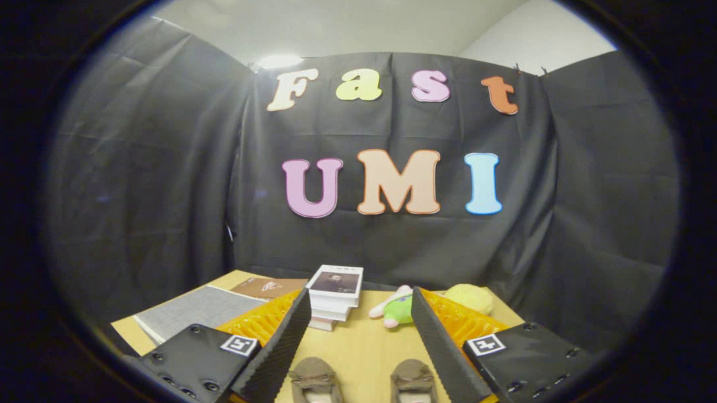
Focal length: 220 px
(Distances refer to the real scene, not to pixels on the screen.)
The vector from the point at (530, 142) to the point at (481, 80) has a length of 466 mm.
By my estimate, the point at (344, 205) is 965 mm from the camera.
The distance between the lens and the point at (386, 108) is 934 mm.
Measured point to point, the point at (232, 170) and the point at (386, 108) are 866 mm apart.
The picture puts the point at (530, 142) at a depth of 810 mm.
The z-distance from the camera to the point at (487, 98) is 860 mm.
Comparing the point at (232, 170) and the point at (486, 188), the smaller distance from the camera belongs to the point at (486, 188).
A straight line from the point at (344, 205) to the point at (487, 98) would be 978 mm long.
